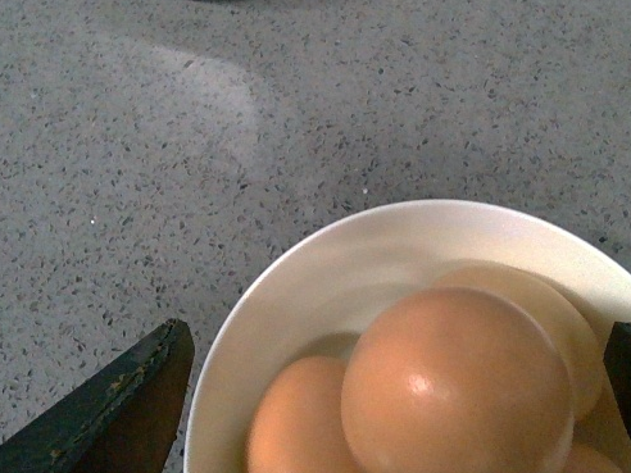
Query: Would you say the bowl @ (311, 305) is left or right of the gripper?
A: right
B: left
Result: B: left
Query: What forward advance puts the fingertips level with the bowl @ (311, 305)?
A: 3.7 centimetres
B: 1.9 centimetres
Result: A: 3.7 centimetres
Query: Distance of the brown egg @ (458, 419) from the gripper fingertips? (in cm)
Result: 2.5 centimetres
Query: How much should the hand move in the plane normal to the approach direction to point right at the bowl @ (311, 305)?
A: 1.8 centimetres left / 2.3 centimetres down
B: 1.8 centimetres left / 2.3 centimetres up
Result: A: 1.8 centimetres left / 2.3 centimetres down
